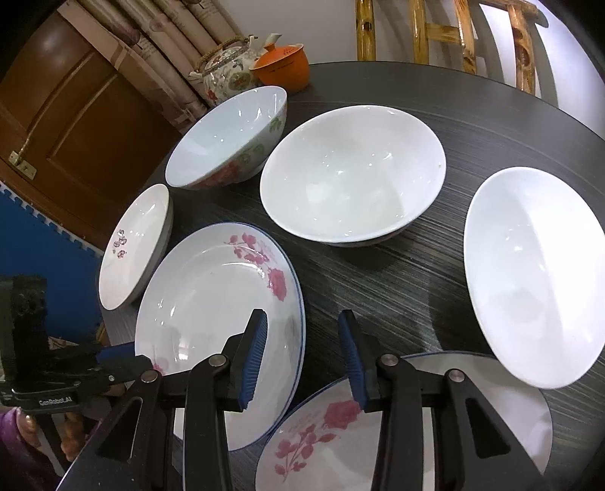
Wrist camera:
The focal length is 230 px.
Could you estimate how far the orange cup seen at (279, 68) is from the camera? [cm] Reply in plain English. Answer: Along the camera's viewing axis, the orange cup seen at (279, 68) is 24cm out.
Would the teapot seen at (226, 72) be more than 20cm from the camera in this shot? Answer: Yes.
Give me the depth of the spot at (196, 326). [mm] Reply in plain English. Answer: The estimated depth of the spot at (196, 326) from the camera is 175mm.
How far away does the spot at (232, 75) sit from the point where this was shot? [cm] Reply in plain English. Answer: Measured from the camera, the spot at (232, 75) is 27cm away.
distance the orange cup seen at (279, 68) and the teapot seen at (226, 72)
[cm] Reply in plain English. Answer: Taking depth into account, the orange cup seen at (279, 68) and the teapot seen at (226, 72) are 10cm apart.
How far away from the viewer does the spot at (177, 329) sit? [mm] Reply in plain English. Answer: The z-distance from the camera to the spot at (177, 329) is 178mm.
